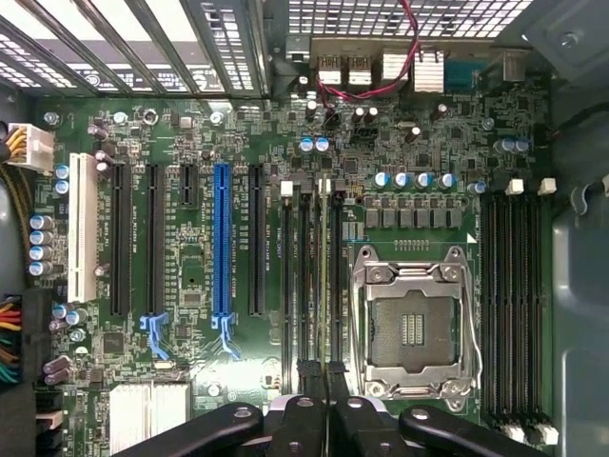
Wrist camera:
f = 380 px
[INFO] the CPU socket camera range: 0.229 meters.
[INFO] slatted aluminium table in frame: No.
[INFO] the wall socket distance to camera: Can't see any wall socket.
